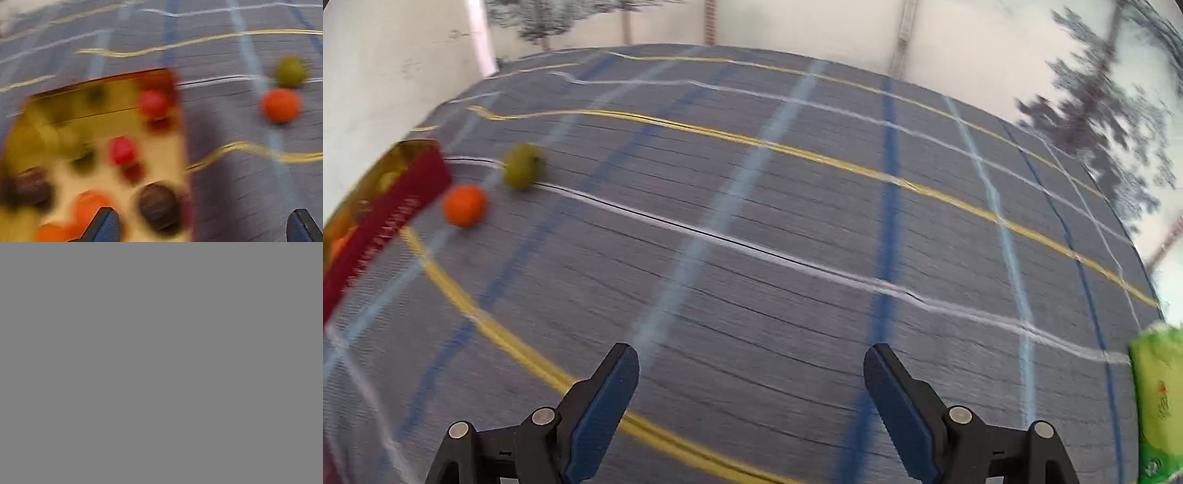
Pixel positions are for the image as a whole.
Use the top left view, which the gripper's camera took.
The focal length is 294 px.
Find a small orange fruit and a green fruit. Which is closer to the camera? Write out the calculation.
Small orange fruit: pixel (279, 105), depth ≈ 26.6 cm
Green fruit: pixel (290, 70), depth ≈ 29.9 cm
Comparison: 26.6 < 29.9
Closer: small orange fruit
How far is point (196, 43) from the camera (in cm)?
39.7
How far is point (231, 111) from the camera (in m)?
0.295
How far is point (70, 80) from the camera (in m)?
0.353
